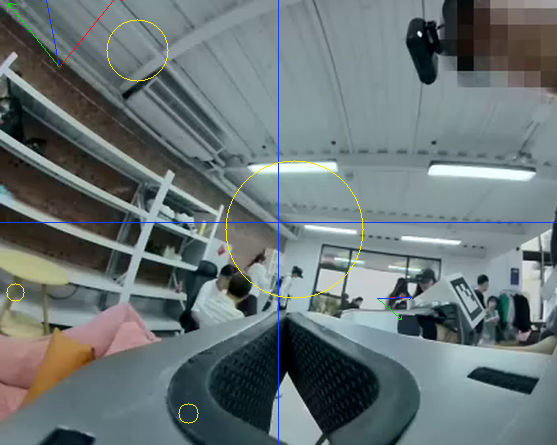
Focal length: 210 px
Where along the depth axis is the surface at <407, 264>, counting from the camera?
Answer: 5.23 metres
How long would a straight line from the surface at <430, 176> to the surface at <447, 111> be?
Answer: 1.23 metres
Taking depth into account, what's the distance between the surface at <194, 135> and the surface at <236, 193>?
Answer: 1.51 metres
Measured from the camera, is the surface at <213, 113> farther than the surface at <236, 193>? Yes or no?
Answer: No
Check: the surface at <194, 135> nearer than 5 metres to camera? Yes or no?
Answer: Yes
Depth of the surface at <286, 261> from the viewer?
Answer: 6.57 metres
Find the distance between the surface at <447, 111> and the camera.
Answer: 1.46 metres
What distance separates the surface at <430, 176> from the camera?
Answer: 2.48 metres
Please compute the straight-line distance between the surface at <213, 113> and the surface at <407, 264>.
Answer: 5.89 metres
